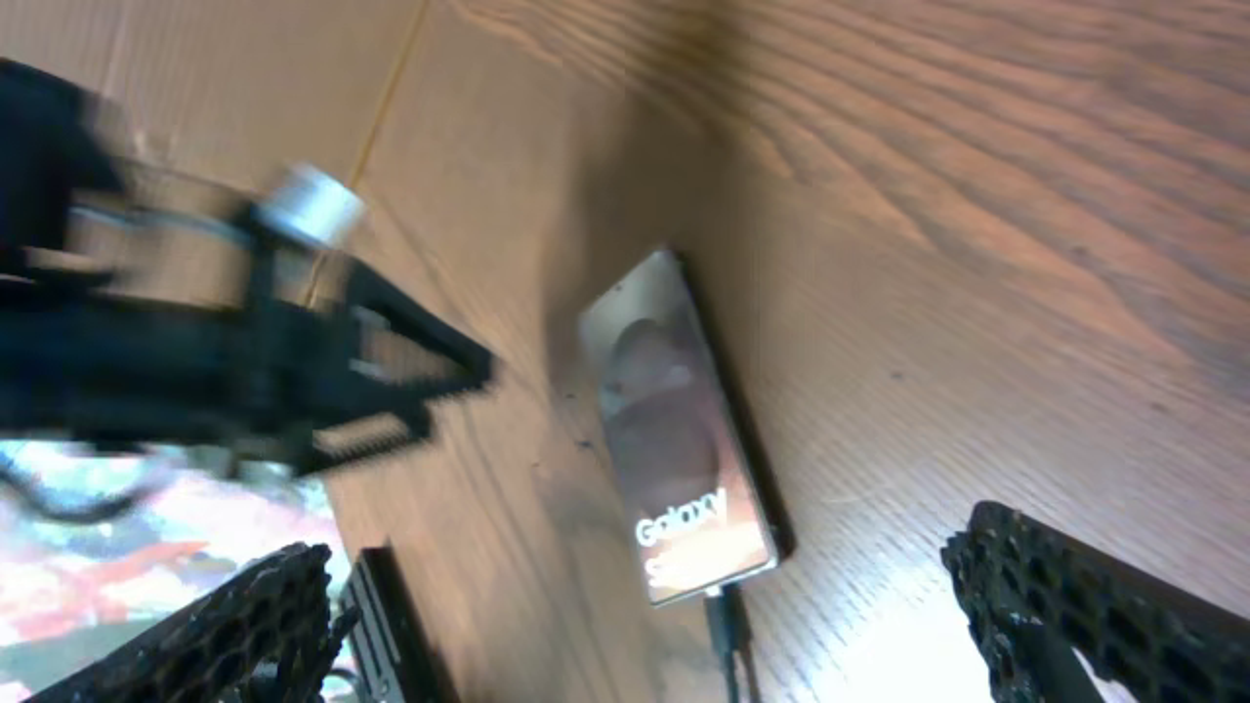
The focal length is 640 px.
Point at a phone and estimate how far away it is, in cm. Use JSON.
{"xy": [700, 534], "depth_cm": 27.8}
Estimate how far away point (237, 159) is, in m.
0.65
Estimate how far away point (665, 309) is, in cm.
31.3
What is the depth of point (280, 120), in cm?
64.7
